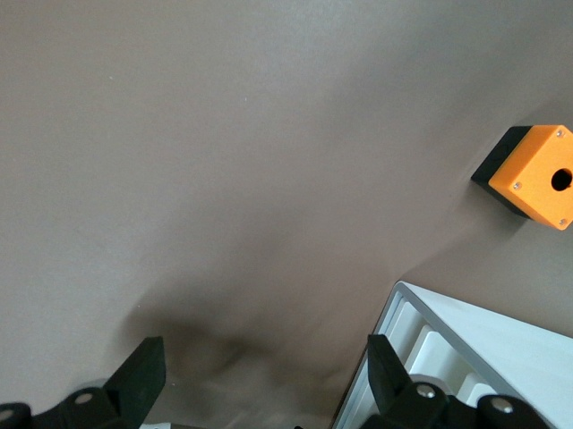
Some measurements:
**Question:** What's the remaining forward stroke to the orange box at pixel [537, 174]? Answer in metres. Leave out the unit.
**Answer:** 0.163

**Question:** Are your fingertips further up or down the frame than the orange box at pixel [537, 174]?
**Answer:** down

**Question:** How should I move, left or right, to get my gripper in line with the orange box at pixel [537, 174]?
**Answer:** right

